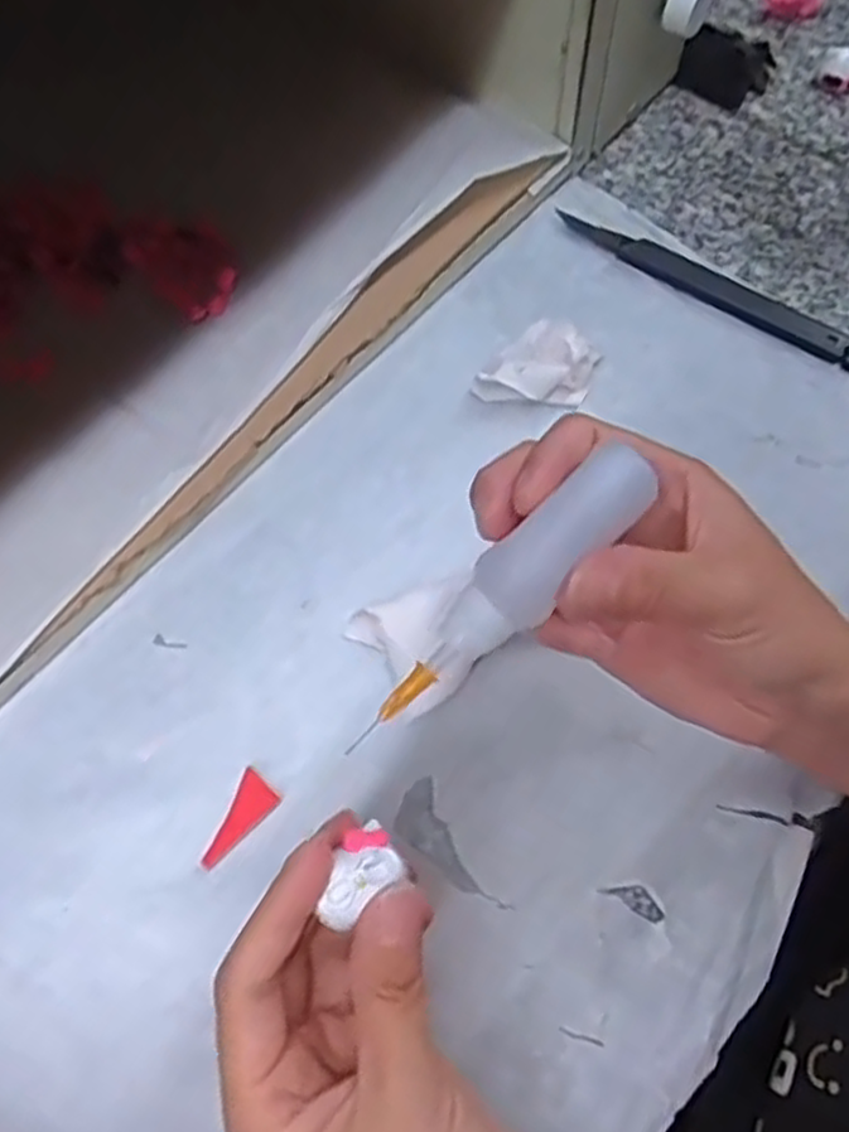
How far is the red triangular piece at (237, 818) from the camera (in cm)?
30.9
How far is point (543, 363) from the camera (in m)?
0.376
